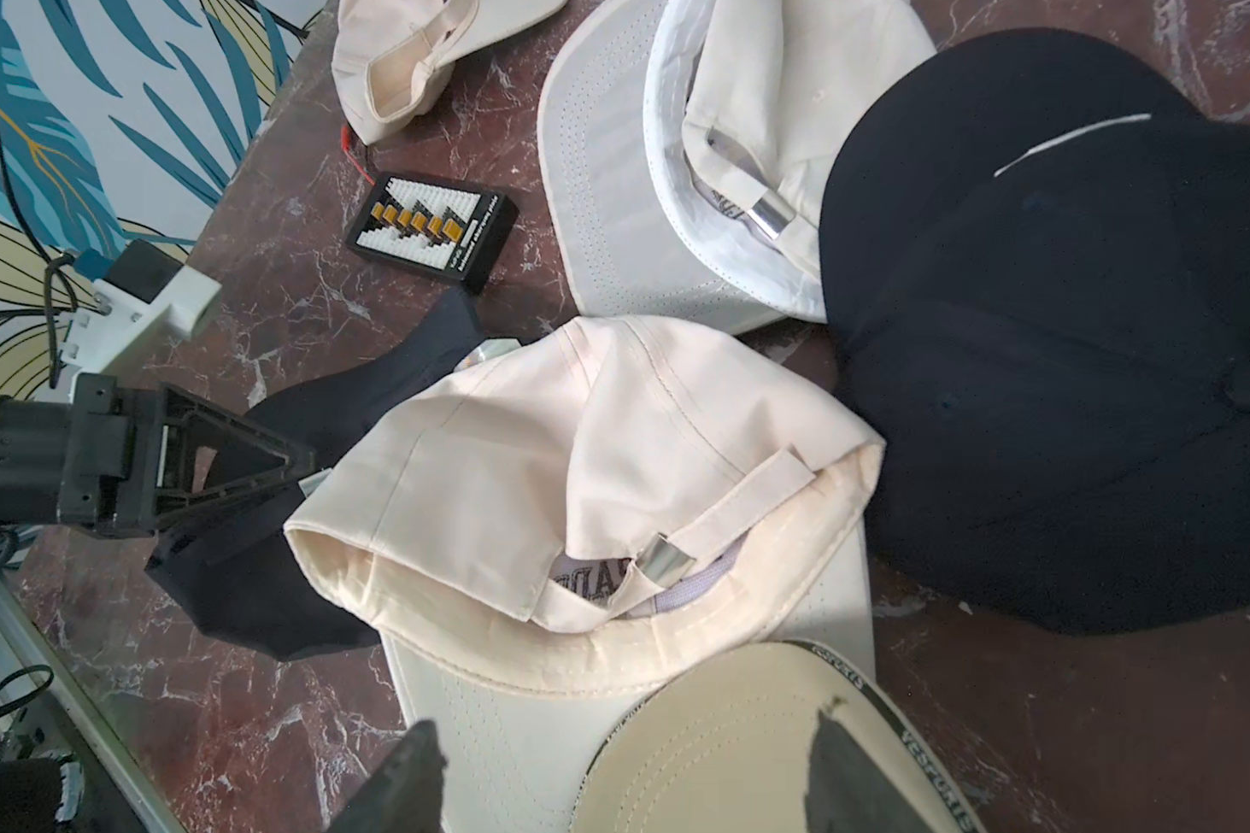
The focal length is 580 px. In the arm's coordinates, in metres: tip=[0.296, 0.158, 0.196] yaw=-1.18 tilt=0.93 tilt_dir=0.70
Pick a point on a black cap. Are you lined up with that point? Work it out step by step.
Black cap: pixel (1143, 331)
Going straight down, the gripper lands at: (781, 714)
Offset right in the image ≈ 0.115 m
Offset up in the image ≈ 0.088 m
Image right, in the arm's axes = (cos(yaw), sin(yaw)) = (cos(-1.18), sin(-1.18)) = (0.381, -0.925)
Image up, in the arm's axes = (-sin(yaw), cos(yaw)) = (0.925, 0.381)
Move = offset right × image right + offset up × image up = 0.115 × (0.381, -0.925) + 0.088 × (0.925, 0.381) = (0.125, -0.073) m
Goal = tip + move = (0.296, 0.158) + (0.125, -0.073) = (0.421, 0.085) m
Length of the move = √(0.125² + (-0.073)²) = 0.145 m
Lined up (within 0.02 m)? 0.145 ≥ 0.02, so no
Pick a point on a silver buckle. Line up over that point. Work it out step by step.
Silver buckle: pixel (665, 562)
Going straight down, the gripper lands at: (781, 714)
Offset right in the image ≈ -0.026 m
Offset up in the image ≈ 0.049 m
Image right, in the arm's axes = (cos(yaw), sin(yaw)) = (cos(-1.18), sin(-1.18)) = (0.381, -0.925)
Image up, in the arm's axes = (-sin(yaw), cos(yaw)) = (0.925, 0.381)
Move = offset right × image right + offset up × image up = -0.026 × (0.381, -0.925) + 0.049 × (0.925, 0.381) = (0.035, 0.043) m
Goal = tip + move = (0.296, 0.158) + (0.035, 0.043) = (0.331, 0.201) m
Length of the move = √(0.035² + 0.043²) = 0.055 m
Lined up before moving (within 0.02 m)? 0.055 ≥ 0.02, so no
